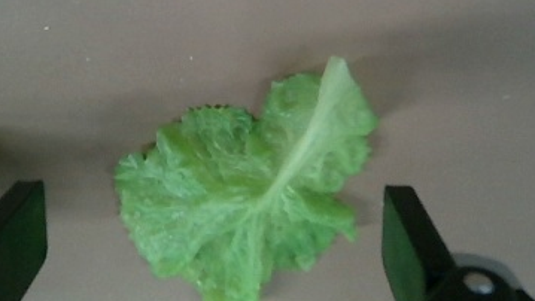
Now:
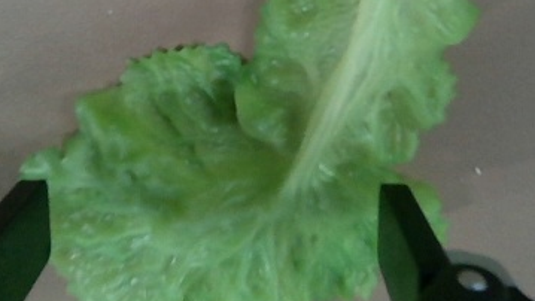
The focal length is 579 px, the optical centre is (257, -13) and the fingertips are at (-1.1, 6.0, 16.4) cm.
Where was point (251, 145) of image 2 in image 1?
[250, 168]
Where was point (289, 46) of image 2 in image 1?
[279, 119]
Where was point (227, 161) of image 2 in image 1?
[235, 175]
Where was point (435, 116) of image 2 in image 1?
[355, 169]
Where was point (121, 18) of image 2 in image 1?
[187, 84]
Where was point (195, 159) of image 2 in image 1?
[217, 171]
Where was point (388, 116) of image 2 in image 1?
[328, 165]
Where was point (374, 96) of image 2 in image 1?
[320, 153]
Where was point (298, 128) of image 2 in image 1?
[278, 164]
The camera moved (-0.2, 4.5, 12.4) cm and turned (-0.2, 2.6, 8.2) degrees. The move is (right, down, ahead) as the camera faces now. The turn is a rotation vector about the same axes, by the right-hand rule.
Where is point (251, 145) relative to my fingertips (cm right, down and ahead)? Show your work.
Same point in image 1: (250, 168)
Lens distortion: small
Without the rotation = (250, 168) rotated by (0.2, -2.6, -8.2) degrees = (250, 167)
Shift in y = 167 - 145 = 22 px
Pixels from centre = 167 - (-13) = 180 px
Depth = (focal length * move down - pixels from centre * move ahead) / shift = (579 * 4.5 - 180 * 12.4) / 22 = (2605.5 - 2232) / 22 = 373.5 / 22 = 17.0 cm
Right of the camera = (x - centre x) * depth / focal length = (251 - 257) * 17.0 / 579 = -0.2 cm
Down from the camera = (y - centre y) * depth / focal length = (145 - (-13)) * 17.0 / 579 = 4.6 cm
From the fingertips = (right, down, depth) - fingertips = (-0.2, 4.6, 17.0) - (-1.1, 6.0, 16.4) = (0.9, -1.4, 0.6) cm
Between the fingers? maybe
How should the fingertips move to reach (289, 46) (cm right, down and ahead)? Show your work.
Same point in image 1: (279, 119)
Lens distortion: small
Without the rotation = (279, 119) rotated by (0.2, -2.6, -8.2) degrees = (271, 114)
Shift in y = 114 - 46 = 68 px
Pixels from centre = 114 - (-13) = 127 px
Depth = (focal length * move down - pixels from centre * move ahead) / shift = (579 * 4.5 - 127 * 12.4) / 68 = (2605.5 - 1574.8) / 68 = 1030.7 / 68 = 15.2 cm
Right of the camera = (x - centre x) * depth / focal length = (289 - 257) * 15.2 / 579 = 0.8 cm
Down from the camera = (y - centre y) * depth / focal length = (46 - (-13)) * 15.2 / 579 = 1.5 cm
From the fingertips = (right, down, depth) - fingertips = (0.8, 1.5, 15.2) - (-1.1, 6.0, 16.4) = (1.9, -4.5, -1.2) cm
Between the fingers? no
